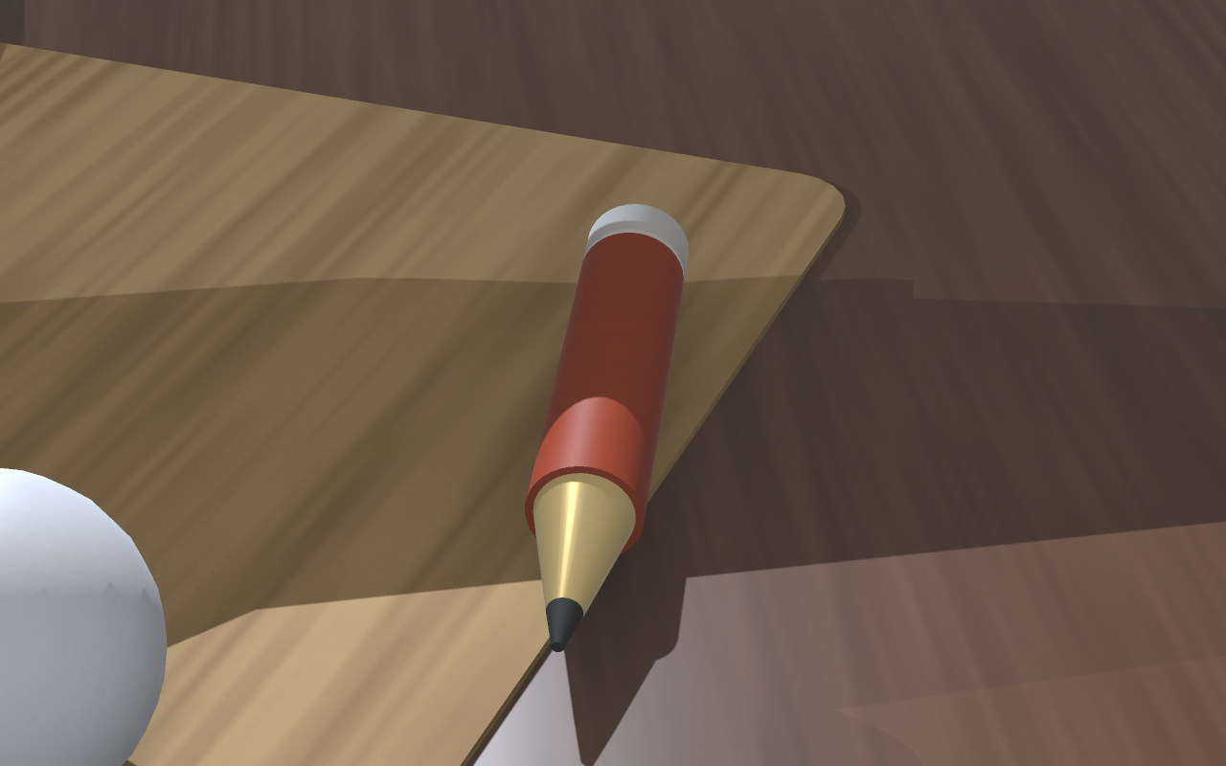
Estimate the true distance between the marker at pixel (605, 408) and the surface at (963, 184). Measure in millimetres. Leave out the unit.
106
Compute the depth of the marker at pixel (605, 408) in camera coordinates. Measure in millimetres. Leave out the unit.
311
For this image, is the surface at (34, 764) less than 200 millimeters away from the camera?
no
From the camera, how far is the surface at (120, 492) in millimetres? Leave out the unit.
329
The surface at (593, 496) vs the surface at (553, 369), which is nearer the lens?
surface at (593, 496)
Is the surface at (859, 518) more in the foreground than the surface at (963, 184)?
yes
